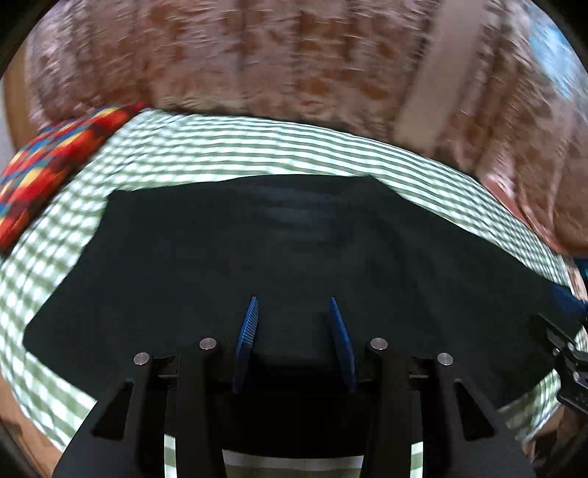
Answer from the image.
Please report the distance between the lens and pixel x=283, y=323. In inches, please. Leave out the unit. 5.4
Please report the distance between the lens and pixel x=261, y=173. In inches, please. Leave out the unit. 10.4
Please report the distance between the lens and pixel x=459, y=108. In inches, please. Leave out the unit. 11.5
Please report the distance between the lens and pixel x=467, y=129. In inches, please. Leave out the unit. 13.4
Please report the distance between the lens and pixel x=127, y=203. In inches, please. Leave out the unit. 7.5
Please report the distance between the lens and pixel x=156, y=229. In inches, please. Leave out the unit. 7.1
